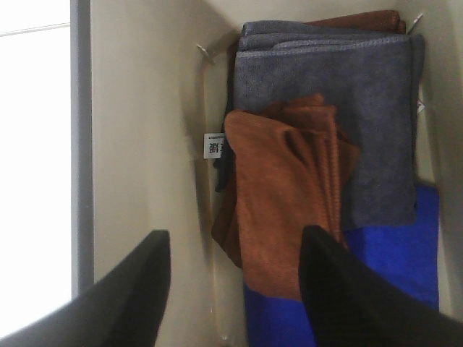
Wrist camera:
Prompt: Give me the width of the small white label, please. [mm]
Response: Roughly 20 millimetres

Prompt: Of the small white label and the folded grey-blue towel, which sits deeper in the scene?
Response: The small white label

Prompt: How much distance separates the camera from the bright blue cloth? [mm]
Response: Roughly 308 millimetres

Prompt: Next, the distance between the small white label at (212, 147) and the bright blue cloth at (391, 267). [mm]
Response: Roughly 194 millimetres

